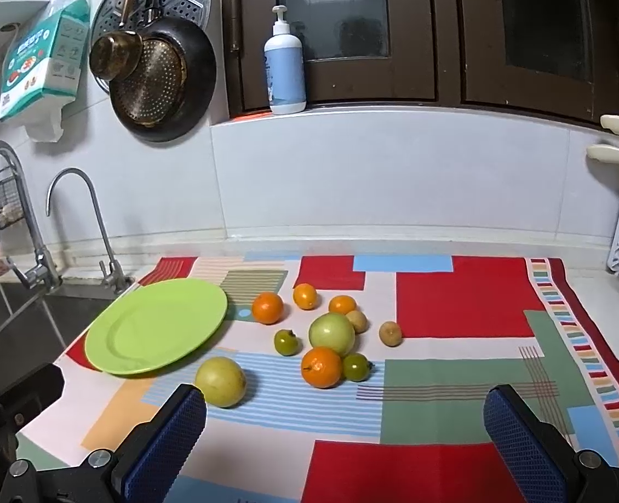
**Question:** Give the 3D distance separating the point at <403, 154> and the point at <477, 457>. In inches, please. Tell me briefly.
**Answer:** The straight-line distance between the point at <403, 154> and the point at <477, 457> is 16.5 inches.

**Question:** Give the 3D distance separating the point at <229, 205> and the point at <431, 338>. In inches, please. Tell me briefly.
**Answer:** The straight-line distance between the point at <229, 205> and the point at <431, 338> is 15.9 inches.

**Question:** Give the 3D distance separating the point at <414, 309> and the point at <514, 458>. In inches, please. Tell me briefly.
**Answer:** The straight-line distance between the point at <414, 309> and the point at <514, 458> is 14.1 inches.

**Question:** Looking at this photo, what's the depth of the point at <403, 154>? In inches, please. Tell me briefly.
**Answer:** The point at <403, 154> has a depth from the camera of 19.2 inches.

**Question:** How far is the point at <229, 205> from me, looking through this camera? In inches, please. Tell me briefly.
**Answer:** The estimated depth of the point at <229, 205> from the camera is 23.1 inches.

